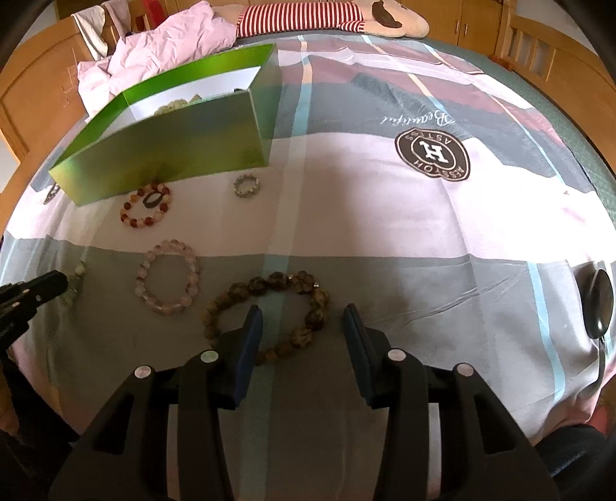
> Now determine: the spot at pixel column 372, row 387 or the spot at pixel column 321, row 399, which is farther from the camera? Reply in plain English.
The farther one is the spot at pixel column 321, row 399.
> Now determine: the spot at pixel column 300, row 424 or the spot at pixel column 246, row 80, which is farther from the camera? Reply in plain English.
The farther one is the spot at pixel column 246, row 80.
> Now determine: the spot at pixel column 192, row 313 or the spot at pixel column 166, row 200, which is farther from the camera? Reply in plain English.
The farther one is the spot at pixel column 166, row 200.
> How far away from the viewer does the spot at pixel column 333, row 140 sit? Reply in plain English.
20 cm, roughly.
